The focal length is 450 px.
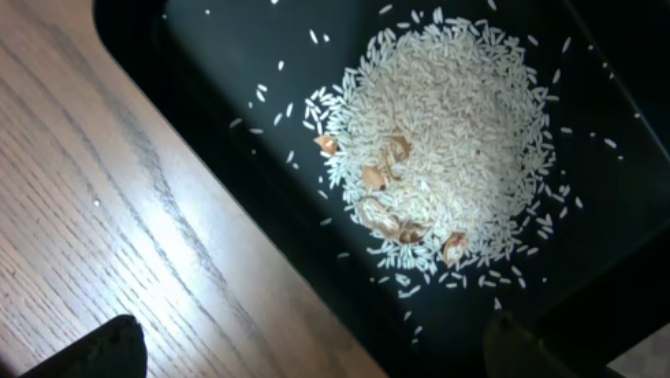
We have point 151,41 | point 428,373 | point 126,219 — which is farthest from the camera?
point 428,373

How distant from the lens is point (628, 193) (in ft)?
0.777

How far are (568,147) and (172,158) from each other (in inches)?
7.93

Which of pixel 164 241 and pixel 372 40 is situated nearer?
pixel 372 40

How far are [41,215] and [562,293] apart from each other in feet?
0.928

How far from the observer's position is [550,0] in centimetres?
21.4

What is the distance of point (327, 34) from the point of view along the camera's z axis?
21.2 cm

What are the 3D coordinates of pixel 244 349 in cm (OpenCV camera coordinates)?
(-5.2, 9.1, 25.1)

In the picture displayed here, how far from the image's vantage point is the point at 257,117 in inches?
8.63

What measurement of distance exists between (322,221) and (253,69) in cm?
8.4

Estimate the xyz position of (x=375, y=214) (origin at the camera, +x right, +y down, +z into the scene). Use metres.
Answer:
(0.020, 0.013, 0.229)

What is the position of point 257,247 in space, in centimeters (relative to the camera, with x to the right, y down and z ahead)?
(-4.2, 3.1, 23.7)

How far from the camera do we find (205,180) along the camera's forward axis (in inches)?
8.95

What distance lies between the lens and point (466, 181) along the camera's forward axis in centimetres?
22.7

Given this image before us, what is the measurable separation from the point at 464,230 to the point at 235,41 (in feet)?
0.490

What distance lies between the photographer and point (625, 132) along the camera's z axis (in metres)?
0.230

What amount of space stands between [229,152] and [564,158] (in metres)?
0.170

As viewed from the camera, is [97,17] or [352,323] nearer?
[97,17]

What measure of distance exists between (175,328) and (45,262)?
0.258ft

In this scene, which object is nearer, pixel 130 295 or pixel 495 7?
pixel 495 7

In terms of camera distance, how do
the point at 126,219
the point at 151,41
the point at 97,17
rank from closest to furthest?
the point at 97,17, the point at 151,41, the point at 126,219

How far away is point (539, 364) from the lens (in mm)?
73

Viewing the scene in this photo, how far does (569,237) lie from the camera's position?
241 mm
